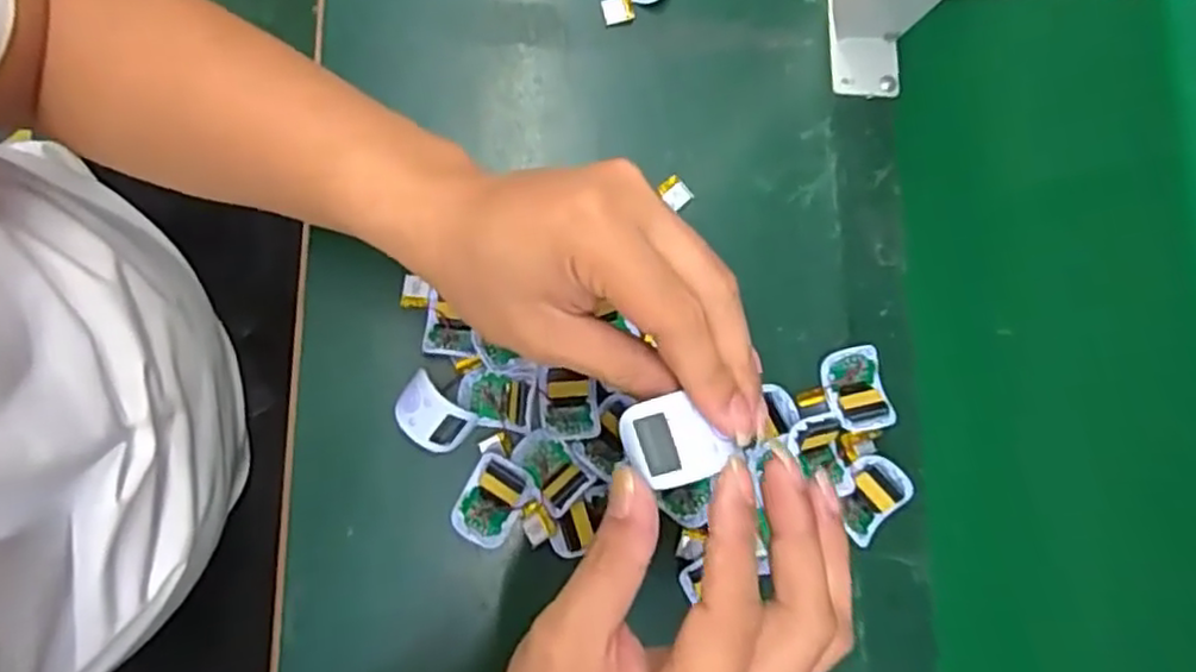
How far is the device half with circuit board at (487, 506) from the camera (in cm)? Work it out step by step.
Edge pixels: (513, 462), (467, 541)
Actual size ≈ 4.7 cm
Apparent size = sqrt((513 - 467)^2 + (541 - 462)^2) = 91 px
Focal length ≈ 780 px
Depth = focal length * actual size / apparent size = 780 * 4.7 / 91 = 40.3 cm
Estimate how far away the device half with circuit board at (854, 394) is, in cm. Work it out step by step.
Edge pixels: (844, 348), (869, 432)
Actual size ≈ 4.7 cm
Apparent size = sqrt((869 - 844)^2 + (432 - 348)^2) = 88 px
Depth = focal length * actual size / apparent size = 780 * 4.7 / 88 = 41.7 cm
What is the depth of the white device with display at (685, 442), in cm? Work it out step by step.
Edge pixels: (634, 404), (709, 480)
Actual size ≈ 3.7 cm
Apparent size = sqrt((709 - 634)^2 + (480 - 404)^2) = 107 px
Depth = focal length * actual size / apparent size = 780 * 3.7 / 107 = 27.0 cm
